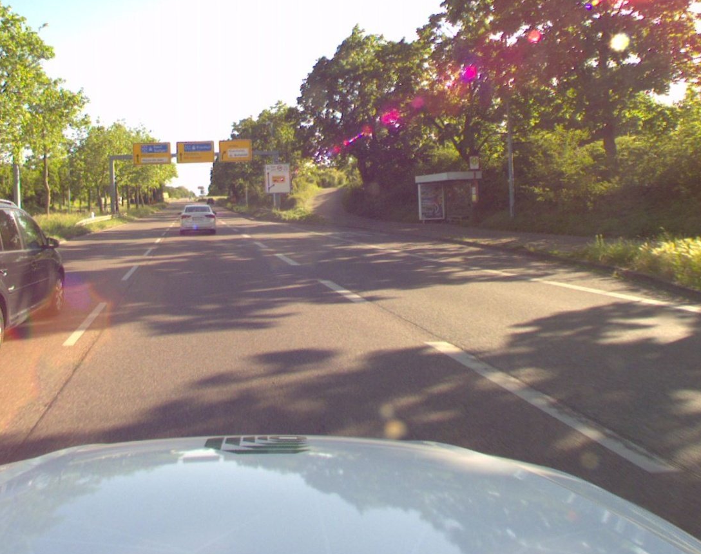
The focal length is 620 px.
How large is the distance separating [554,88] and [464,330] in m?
23.3

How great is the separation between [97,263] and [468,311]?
390 inches

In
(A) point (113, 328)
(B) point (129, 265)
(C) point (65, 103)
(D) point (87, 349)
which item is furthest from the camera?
(C) point (65, 103)

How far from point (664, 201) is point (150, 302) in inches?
630

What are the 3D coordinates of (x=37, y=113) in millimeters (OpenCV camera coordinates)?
(-20147, -10241, 36475)

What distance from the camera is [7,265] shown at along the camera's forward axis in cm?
615

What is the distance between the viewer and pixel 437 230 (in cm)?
2663

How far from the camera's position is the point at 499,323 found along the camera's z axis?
7869 mm

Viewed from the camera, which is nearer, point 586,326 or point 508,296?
point 586,326

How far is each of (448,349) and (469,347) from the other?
0.24m

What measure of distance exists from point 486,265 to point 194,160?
45.2 meters

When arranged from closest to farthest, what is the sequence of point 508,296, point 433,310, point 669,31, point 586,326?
1. point 586,326
2. point 433,310
3. point 508,296
4. point 669,31

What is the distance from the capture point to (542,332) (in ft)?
24.1

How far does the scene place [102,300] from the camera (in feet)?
30.0

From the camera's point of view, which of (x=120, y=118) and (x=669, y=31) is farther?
(x=120, y=118)

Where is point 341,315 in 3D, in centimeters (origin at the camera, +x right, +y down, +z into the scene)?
(-18, 47, 828)

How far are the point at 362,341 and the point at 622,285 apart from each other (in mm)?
5970

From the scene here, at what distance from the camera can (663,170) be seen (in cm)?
1965

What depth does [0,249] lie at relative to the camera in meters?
6.02

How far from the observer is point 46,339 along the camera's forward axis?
660 centimetres

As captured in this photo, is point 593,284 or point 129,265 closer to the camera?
point 593,284

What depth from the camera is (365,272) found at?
43.4ft

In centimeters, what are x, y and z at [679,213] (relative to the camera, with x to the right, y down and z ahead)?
(854, -179, 1834)
